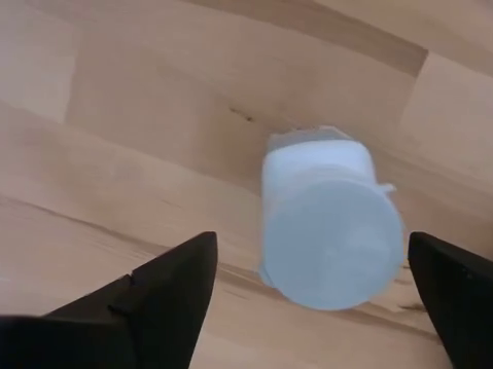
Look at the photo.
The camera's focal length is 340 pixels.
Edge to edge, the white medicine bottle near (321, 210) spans 4 centimeters.
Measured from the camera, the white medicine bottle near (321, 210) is 9 centimeters away.
